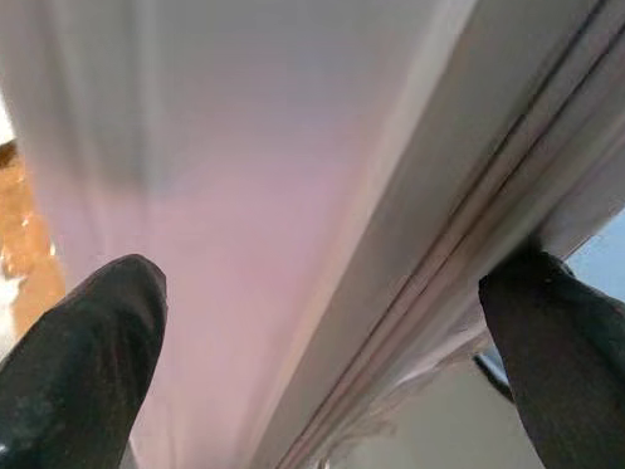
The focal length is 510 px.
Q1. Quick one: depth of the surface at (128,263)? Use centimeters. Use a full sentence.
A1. From where the picture was taken, the surface at (128,263) is about 9.3 cm away.

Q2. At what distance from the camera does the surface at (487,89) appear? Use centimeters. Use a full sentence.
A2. Along the camera's viewing axis, the surface at (487,89) is 7.3 cm out.

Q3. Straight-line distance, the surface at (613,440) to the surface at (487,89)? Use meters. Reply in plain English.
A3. Straight-line distance, the surface at (613,440) to the surface at (487,89): 0.050 m.

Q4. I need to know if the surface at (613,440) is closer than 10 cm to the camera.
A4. Yes

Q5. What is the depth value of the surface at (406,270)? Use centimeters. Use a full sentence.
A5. In camera coordinates, the surface at (406,270) has a depth of 10.7 cm.

